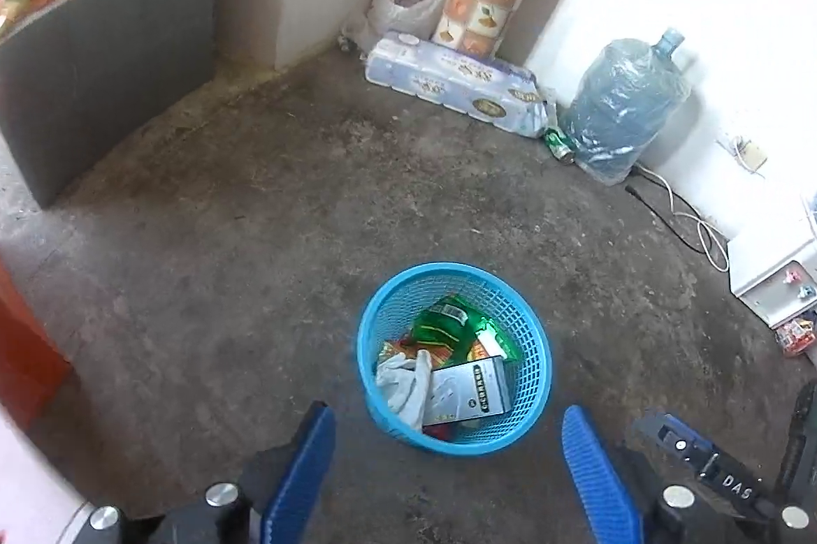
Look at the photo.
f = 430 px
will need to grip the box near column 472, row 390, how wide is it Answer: About 7.6 cm
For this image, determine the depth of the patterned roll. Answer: About 94.9 cm
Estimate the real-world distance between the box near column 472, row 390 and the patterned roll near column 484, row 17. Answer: About 95.7 cm
